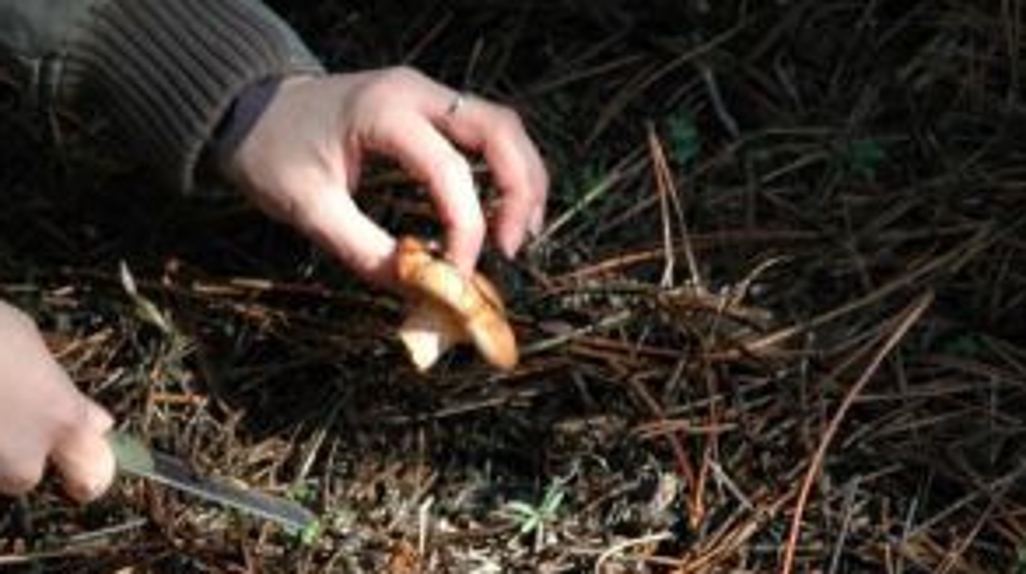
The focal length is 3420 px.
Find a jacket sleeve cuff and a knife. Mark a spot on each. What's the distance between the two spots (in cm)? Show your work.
Jacket sleeve cuff: at (180, 54), depth ≈ 144.3 cm
Knife: at (204, 484), depth ≈ 145.5 cm
Difference in the image plane ≈ 18.2 cm
Depth difference = 145.5 - 144.3 = 1.2 cm
Total distance = √(difference in the image plane² + depth difference²) = √(18.2² + 1.2²) = 18.2 cm
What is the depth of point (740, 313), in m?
1.513
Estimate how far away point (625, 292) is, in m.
1.520
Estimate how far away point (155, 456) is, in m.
1.453
